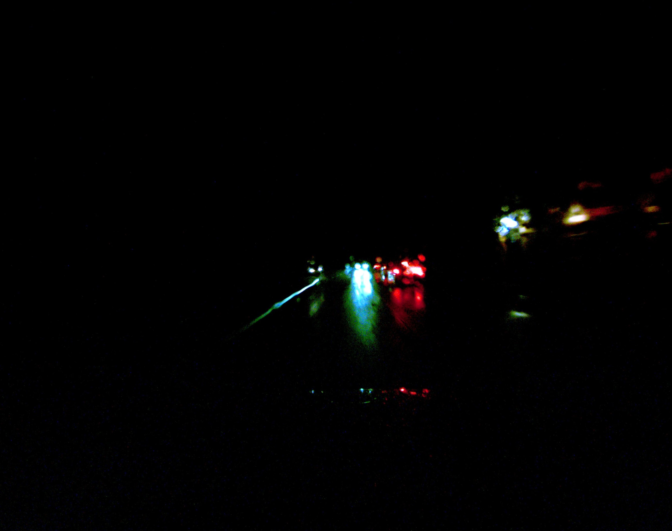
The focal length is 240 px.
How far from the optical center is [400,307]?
27.5 ft

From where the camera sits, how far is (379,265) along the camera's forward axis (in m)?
34.4

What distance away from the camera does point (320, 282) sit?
2245cm

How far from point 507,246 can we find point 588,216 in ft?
34.1

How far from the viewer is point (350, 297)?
460 inches

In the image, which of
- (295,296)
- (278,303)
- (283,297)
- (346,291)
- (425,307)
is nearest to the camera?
(425,307)

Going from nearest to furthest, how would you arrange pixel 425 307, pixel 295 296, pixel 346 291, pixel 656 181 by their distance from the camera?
pixel 425 307 → pixel 295 296 → pixel 346 291 → pixel 656 181

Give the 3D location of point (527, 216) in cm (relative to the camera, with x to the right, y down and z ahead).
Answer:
(1463, -400, 1817)

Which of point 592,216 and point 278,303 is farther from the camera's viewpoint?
point 592,216

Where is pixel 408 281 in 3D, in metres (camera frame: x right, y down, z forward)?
(4.74, 0.86, 15.66)

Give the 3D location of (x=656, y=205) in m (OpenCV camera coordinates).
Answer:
(19.97, -3.91, 14.77)

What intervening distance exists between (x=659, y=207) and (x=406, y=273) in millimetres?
16109

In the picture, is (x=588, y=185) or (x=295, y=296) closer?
(x=295, y=296)

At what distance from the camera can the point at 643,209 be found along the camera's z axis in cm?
1503

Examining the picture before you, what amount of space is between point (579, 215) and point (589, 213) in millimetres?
499

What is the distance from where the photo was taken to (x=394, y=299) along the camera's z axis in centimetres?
1028

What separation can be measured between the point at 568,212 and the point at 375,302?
1711cm

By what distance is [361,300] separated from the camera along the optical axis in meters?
10.5

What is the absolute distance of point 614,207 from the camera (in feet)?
50.7

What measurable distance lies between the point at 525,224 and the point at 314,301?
61.0ft

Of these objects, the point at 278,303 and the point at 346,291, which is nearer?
the point at 278,303

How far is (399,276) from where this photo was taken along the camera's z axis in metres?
15.8

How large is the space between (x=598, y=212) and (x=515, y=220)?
592 centimetres
